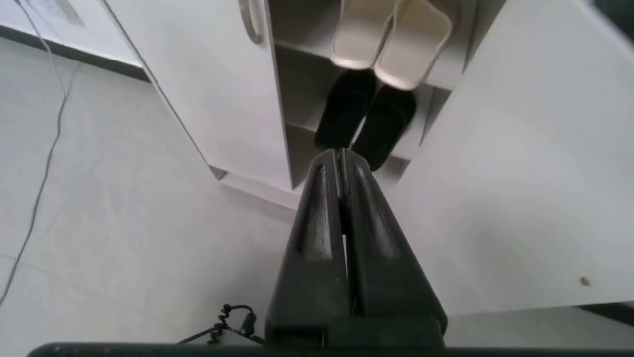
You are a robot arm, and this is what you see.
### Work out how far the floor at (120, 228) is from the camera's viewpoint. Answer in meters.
That's 1.014 m.

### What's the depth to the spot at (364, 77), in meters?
Its depth is about 0.699 m.

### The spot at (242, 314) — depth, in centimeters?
Roughly 91.7 cm from the viewpoint.

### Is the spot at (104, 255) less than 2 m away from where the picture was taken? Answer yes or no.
yes

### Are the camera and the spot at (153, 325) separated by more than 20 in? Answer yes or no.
yes

